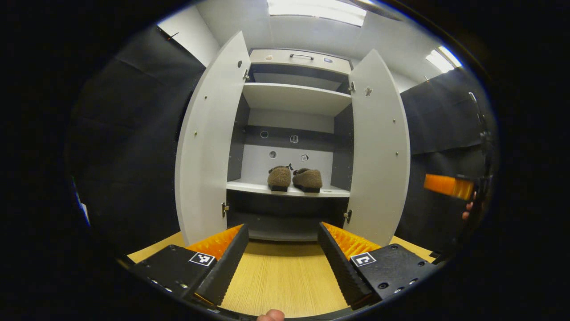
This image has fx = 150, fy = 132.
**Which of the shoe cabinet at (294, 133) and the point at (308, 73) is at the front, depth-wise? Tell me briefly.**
The point at (308, 73) sits closer.

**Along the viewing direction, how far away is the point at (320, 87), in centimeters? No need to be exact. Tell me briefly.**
Somewhere near 72 centimeters.

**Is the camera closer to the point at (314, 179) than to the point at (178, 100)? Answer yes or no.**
yes

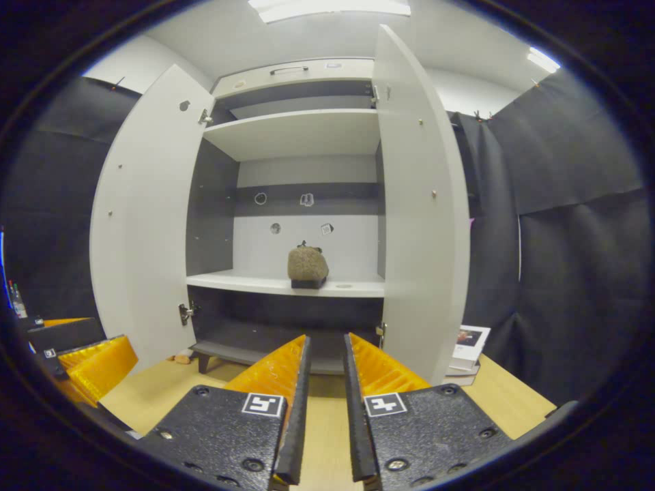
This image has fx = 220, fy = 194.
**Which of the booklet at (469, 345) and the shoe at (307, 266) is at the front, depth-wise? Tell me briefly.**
The shoe sits closer.

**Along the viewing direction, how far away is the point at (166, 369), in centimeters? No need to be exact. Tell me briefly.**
Somewhere near 41 centimeters.

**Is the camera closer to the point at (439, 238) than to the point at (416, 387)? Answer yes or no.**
no

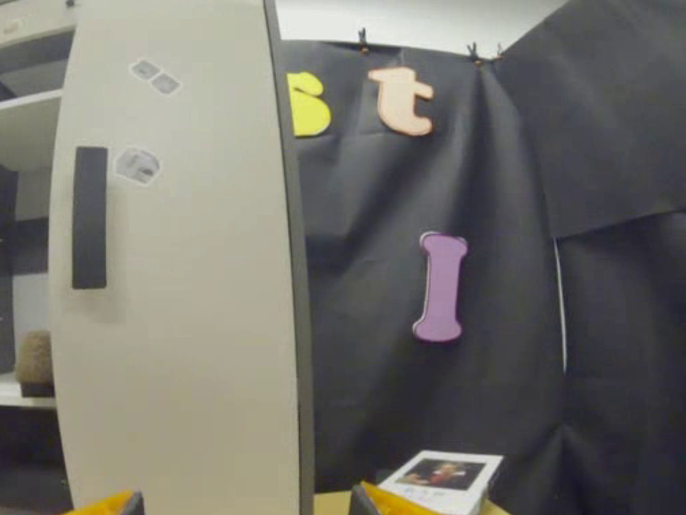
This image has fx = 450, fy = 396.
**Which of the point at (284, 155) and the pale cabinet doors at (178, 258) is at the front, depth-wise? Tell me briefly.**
The pale cabinet doors at (178, 258) sit closer.

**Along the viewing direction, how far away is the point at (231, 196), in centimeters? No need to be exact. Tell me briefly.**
Somewhere near 45 centimeters.

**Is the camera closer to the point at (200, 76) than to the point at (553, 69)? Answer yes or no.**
yes

